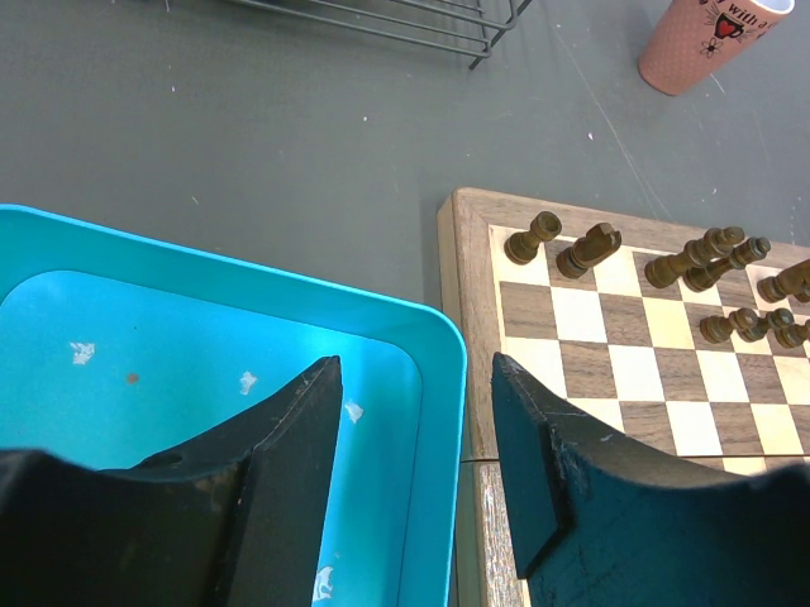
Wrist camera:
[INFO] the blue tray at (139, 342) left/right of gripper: Left
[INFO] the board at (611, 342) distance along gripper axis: 2.9 in
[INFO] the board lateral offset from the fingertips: Right 4.1 in
